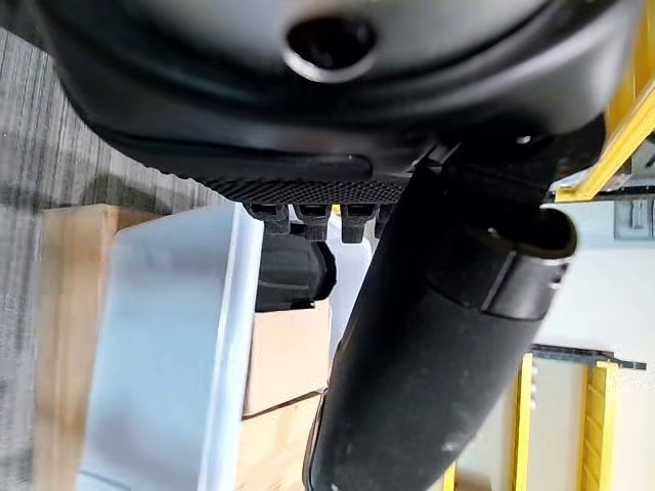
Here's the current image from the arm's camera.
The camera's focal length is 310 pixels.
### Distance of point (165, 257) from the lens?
16.8 inches.

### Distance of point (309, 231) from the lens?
6.1 inches.

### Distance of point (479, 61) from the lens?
1.9 inches.

